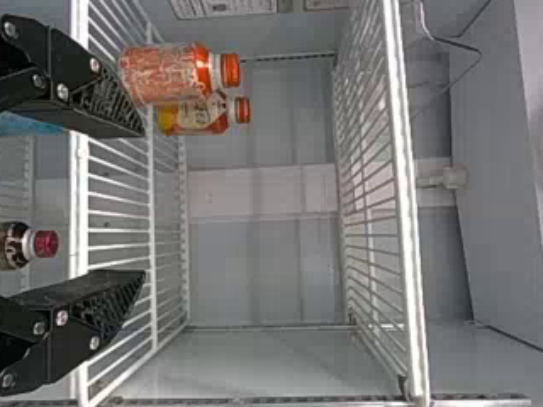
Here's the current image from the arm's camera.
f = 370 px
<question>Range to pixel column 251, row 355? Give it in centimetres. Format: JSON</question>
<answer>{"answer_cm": 47.4}</answer>
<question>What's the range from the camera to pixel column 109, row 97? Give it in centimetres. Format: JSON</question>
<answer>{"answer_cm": 15.1}</answer>
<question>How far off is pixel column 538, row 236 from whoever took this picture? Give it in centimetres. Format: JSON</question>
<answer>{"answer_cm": 44.0}</answer>
